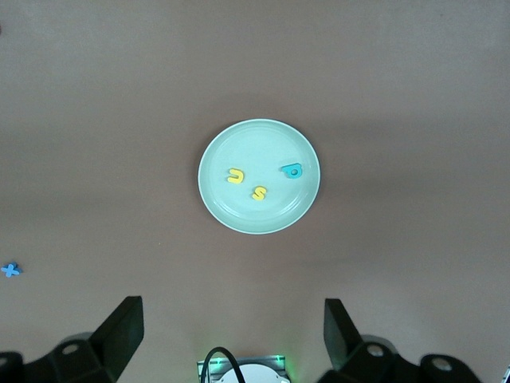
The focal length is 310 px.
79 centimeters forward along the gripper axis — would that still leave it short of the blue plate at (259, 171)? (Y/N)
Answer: N
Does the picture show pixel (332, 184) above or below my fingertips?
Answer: above
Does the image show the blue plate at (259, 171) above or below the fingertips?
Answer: above
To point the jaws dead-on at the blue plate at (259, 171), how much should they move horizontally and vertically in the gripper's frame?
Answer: right by 0.7 inches, up by 2.2 inches
